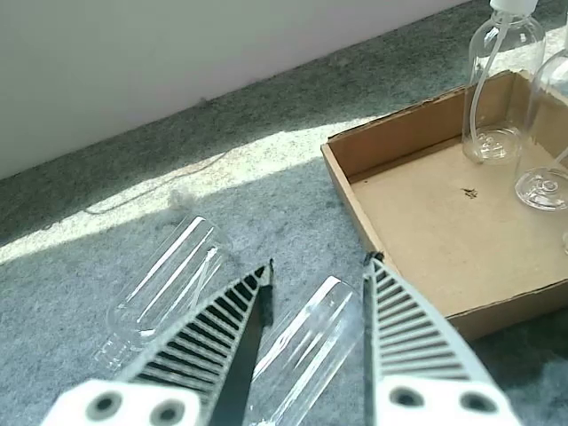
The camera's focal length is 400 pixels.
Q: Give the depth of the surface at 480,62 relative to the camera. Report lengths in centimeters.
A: 24.0 centimeters
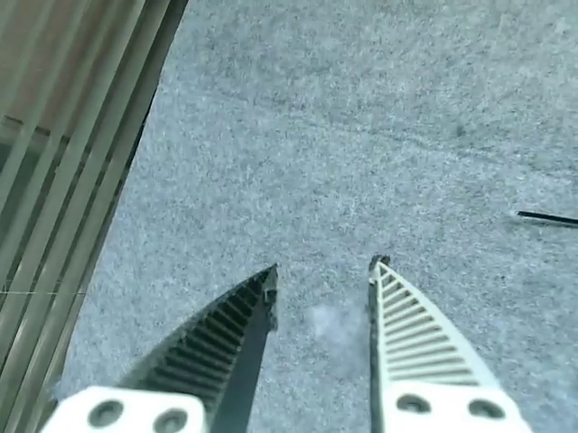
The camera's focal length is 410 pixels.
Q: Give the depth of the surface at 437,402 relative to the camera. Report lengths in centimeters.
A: 7.4 centimeters
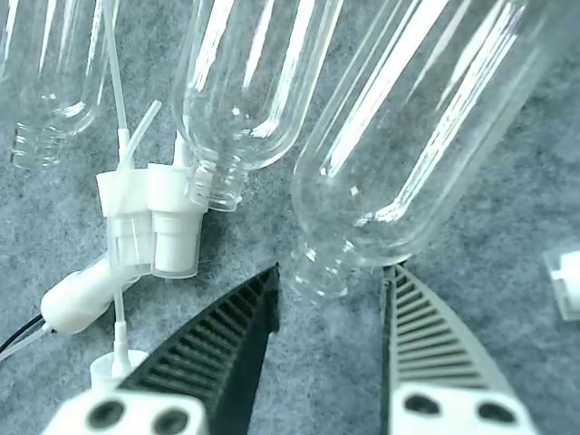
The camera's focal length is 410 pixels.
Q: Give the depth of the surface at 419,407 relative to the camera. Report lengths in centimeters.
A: 7.4 centimeters
